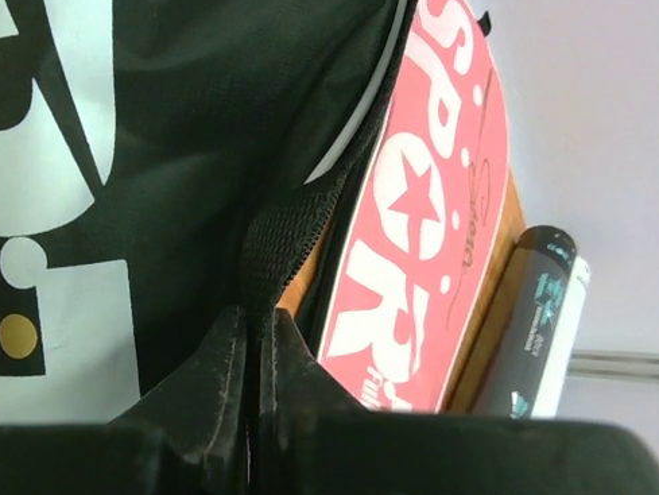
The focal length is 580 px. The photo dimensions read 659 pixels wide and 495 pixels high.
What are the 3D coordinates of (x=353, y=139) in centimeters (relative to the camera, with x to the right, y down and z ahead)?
(0.6, -3.0, 16.3)

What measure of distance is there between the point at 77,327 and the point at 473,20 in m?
0.524

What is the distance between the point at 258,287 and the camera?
137 millimetres

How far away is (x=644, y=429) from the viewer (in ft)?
2.663

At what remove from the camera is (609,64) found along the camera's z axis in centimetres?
66.1

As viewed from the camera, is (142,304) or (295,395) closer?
(295,395)

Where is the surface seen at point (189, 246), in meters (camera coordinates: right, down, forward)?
(-0.046, 0.000, 0.183)

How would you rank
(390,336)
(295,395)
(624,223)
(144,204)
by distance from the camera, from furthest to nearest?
1. (624,223)
2. (390,336)
3. (144,204)
4. (295,395)

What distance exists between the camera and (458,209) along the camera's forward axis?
530 millimetres

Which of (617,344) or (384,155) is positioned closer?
(384,155)

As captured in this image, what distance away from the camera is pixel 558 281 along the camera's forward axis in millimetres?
665

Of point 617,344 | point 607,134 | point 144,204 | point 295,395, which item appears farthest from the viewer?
point 617,344

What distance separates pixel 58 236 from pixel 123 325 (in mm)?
36

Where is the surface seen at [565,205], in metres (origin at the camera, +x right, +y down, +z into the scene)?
(0.299, -0.054, 0.788)

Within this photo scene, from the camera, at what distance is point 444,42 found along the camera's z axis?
0.519 metres

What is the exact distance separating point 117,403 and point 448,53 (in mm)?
443

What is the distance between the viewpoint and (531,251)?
69.5 cm

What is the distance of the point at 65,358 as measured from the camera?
0.178 metres

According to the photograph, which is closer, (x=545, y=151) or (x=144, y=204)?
(x=144, y=204)

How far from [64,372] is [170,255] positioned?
0.052 meters

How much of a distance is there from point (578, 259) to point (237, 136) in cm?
64.3

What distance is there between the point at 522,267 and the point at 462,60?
249mm

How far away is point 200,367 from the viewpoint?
0.098 m
